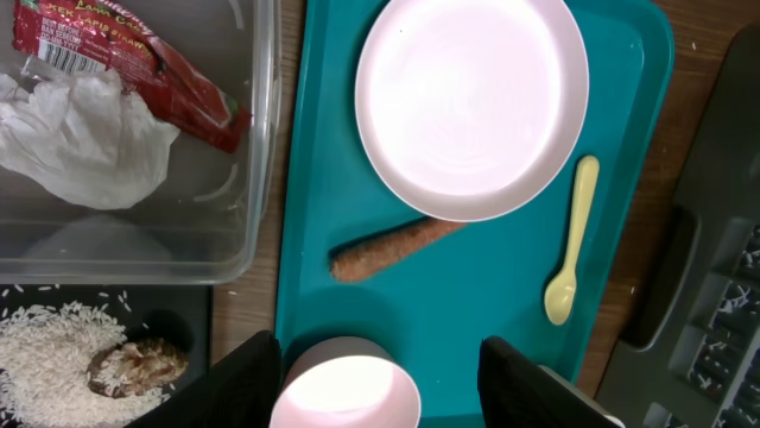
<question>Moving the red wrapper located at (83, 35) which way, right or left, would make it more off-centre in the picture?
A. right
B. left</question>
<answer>B.</answer>
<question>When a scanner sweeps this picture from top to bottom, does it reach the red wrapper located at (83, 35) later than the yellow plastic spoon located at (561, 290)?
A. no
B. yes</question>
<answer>A.</answer>
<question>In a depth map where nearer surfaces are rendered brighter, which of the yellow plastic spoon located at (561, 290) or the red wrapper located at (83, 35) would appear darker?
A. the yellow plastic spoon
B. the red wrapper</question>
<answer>A.</answer>
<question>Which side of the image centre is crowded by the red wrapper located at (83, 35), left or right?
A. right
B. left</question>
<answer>B.</answer>
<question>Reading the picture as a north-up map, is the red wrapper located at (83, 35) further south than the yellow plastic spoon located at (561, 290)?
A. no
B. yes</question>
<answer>A.</answer>
